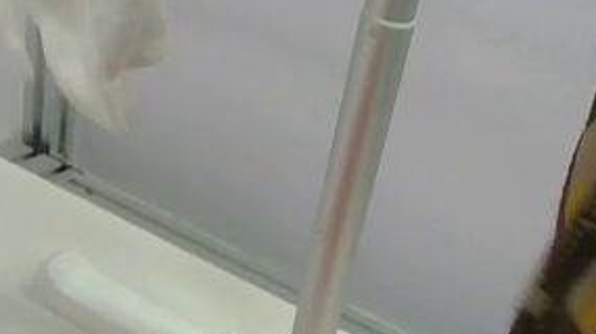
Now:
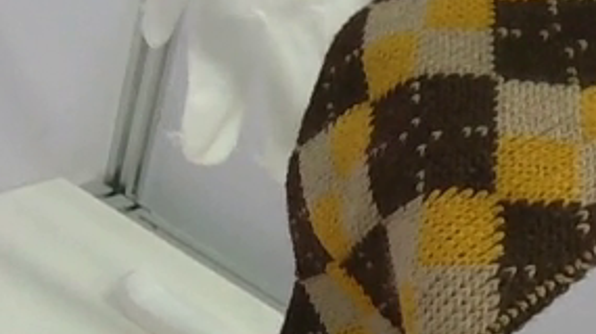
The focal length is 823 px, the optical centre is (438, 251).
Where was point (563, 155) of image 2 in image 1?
moved
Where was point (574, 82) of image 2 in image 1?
moved
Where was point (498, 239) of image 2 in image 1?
moved
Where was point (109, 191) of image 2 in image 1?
[29, 151]
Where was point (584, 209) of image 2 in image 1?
moved
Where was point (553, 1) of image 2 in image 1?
out of view
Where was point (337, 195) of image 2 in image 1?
moved
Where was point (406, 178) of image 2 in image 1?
moved
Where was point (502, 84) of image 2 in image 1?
moved
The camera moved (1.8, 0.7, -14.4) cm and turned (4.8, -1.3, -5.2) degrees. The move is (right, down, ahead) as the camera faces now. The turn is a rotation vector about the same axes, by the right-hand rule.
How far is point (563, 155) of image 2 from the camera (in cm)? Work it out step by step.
In image 1: it moved, so can't triangulate
Depth by eye ≈ 12.2 cm
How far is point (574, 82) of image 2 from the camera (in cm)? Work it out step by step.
In image 1: it moved, so can't triangulate
Depth by eye ≈ 12.8 cm
